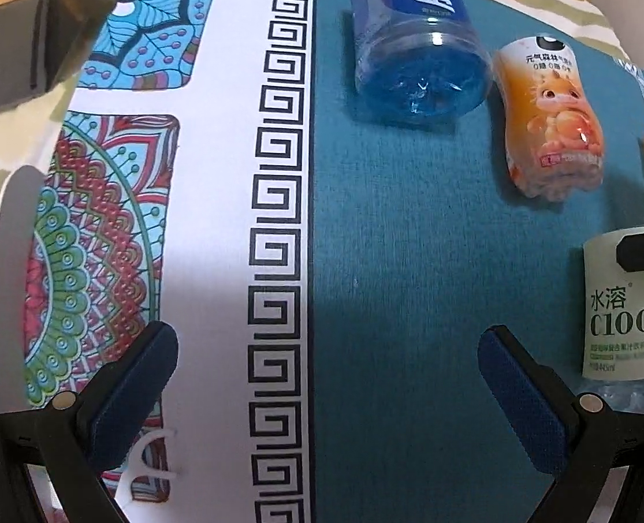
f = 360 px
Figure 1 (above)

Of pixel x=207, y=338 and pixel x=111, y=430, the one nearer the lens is pixel x=111, y=430.
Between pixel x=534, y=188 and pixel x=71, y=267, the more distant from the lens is pixel x=534, y=188.
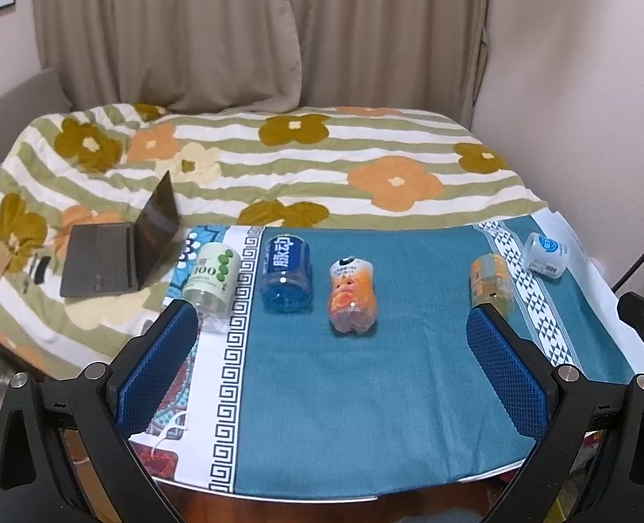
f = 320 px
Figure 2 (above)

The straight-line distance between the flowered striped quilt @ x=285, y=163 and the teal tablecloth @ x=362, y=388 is 805 millimeters.
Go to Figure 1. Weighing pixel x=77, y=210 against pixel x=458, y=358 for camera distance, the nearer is pixel x=77, y=210.
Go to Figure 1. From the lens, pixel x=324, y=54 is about 173 millimeters away.
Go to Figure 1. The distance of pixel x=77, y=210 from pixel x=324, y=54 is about 151 millimeters.
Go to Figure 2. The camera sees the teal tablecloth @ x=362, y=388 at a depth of 355 millimeters.
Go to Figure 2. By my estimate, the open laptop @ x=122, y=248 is 750 millimeters from the camera.
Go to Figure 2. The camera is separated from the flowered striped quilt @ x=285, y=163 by 994 millimeters.
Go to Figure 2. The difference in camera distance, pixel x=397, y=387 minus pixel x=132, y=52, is -684 millimeters.
